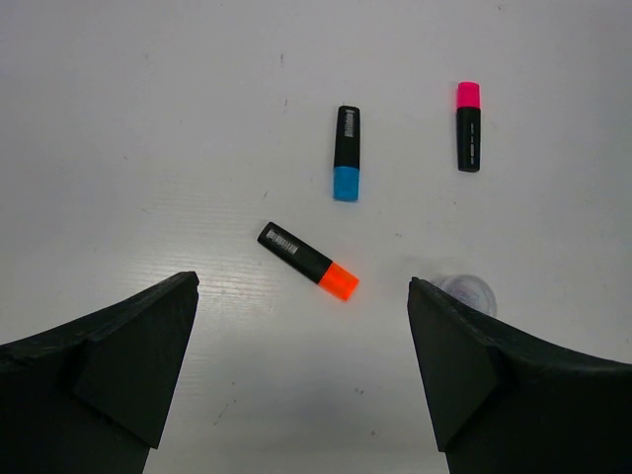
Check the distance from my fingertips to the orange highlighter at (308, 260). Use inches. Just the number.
8.7
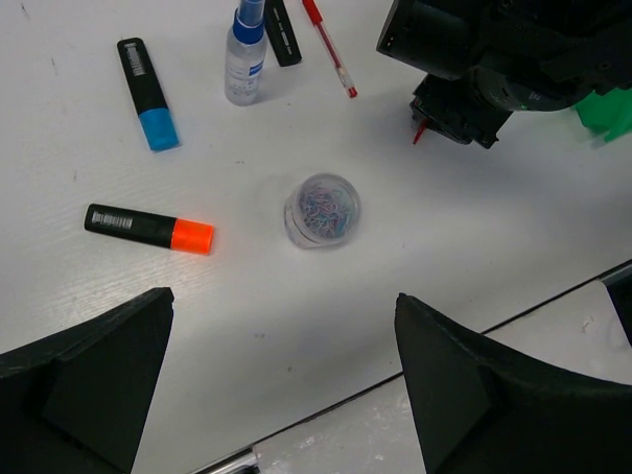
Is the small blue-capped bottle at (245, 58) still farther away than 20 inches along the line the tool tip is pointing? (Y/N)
N
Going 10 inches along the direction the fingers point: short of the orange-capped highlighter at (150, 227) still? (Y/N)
N
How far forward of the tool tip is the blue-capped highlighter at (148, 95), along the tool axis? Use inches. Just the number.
9.9
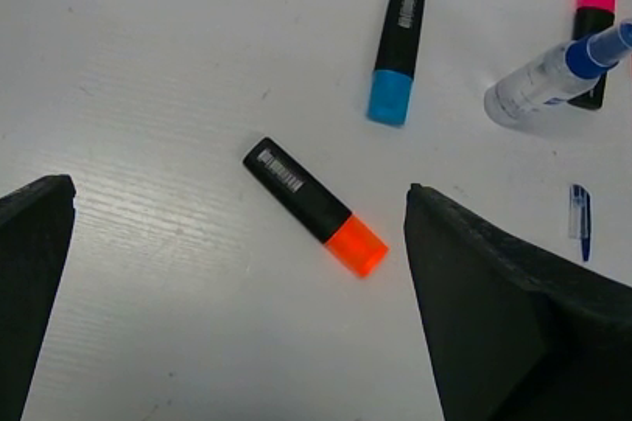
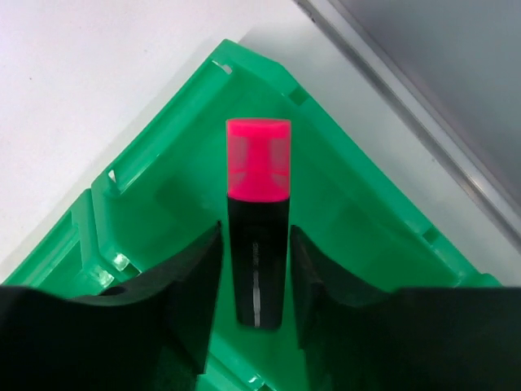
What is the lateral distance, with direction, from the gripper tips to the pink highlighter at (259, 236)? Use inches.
right by 0.1
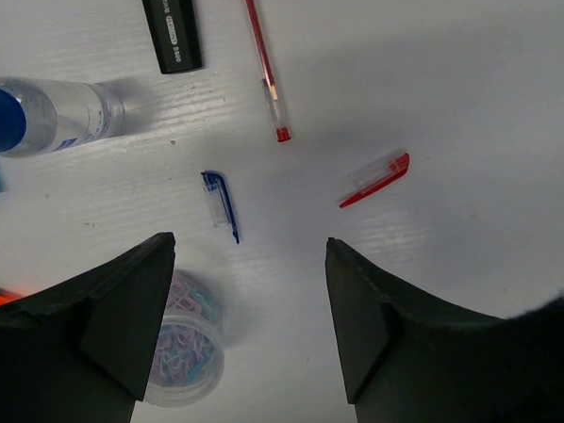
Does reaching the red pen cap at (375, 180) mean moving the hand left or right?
right
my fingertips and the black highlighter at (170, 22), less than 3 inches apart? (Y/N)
N
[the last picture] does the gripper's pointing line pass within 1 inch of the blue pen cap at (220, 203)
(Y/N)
N
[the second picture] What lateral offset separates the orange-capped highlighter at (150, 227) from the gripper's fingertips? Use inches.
left by 4.7
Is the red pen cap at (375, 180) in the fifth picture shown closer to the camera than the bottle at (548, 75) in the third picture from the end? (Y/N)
Y
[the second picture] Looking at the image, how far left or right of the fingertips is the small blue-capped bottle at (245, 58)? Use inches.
left by 1.4
